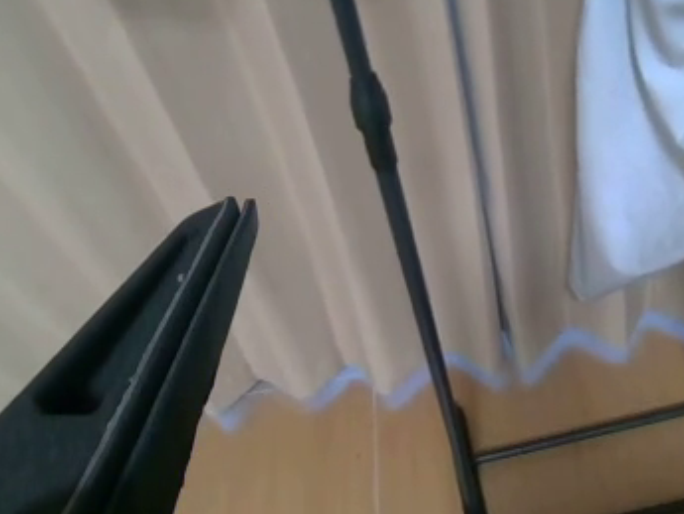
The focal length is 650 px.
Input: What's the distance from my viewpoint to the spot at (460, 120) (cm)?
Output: It's 83.8 cm away.
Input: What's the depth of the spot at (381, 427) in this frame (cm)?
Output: It's 125.3 cm away.
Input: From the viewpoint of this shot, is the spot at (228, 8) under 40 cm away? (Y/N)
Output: N
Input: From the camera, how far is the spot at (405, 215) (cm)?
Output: 64.0 cm or so.
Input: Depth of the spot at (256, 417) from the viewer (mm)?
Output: It's about 1352 mm away.
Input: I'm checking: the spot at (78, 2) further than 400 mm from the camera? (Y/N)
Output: Y
